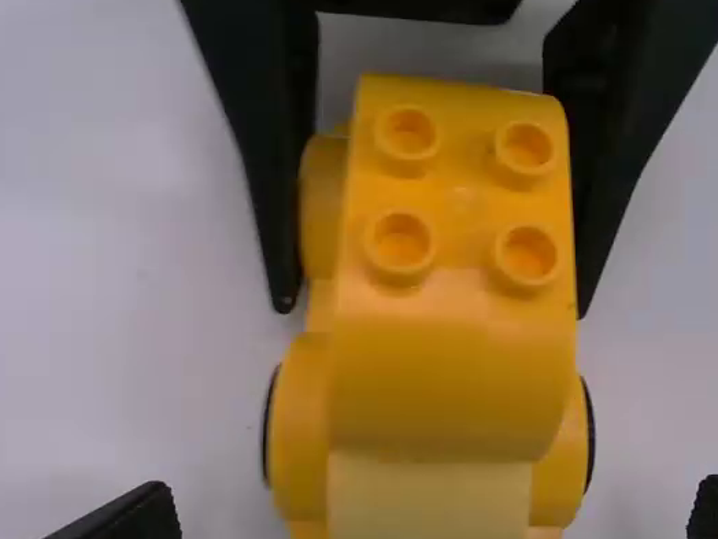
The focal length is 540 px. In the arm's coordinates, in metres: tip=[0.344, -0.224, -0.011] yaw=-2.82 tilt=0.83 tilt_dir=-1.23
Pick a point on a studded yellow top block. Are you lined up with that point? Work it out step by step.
Studded yellow top block: at (426, 416)
Where the gripper would land if it went straight down: (436, 509)
Offset right in the picture ≈ 0.000 m
Offset up in the picture ≈ 0.012 m
Picture right, in the arm's axes = (cos(yaw), sin(yaw)) = (cos(-2.82), sin(-2.82)) = (-0.949, -0.316)
Picture up, in the arm's axes = (-sin(yaw), cos(yaw)) = (0.316, -0.949)
Move = offset right × picture right + offset up × picture up = 0.000 × (-0.949, -0.316) + 0.012 × (0.316, -0.949) = (0.004, -0.011) m
Goal = tip + move = (0.344, -0.224) + (0.004, -0.011) = (0.348, -0.235) m
Distance to move = √(0.004² + (-0.011)²) = 0.012 m
Lined up (within 0.02 m)? 0.012 < 0.02, so yes
